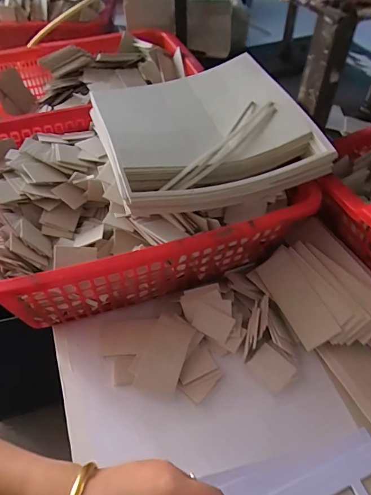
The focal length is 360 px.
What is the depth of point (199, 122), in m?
0.515
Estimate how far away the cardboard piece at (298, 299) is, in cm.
52.9
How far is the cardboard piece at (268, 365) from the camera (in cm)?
48.6
